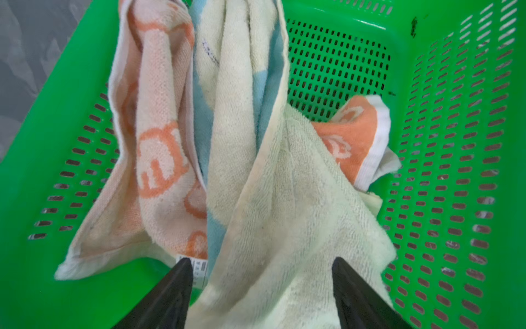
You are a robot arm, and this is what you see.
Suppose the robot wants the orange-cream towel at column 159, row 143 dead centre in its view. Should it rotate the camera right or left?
left

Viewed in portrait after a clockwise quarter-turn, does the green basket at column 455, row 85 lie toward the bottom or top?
bottom

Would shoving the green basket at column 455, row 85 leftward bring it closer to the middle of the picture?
yes

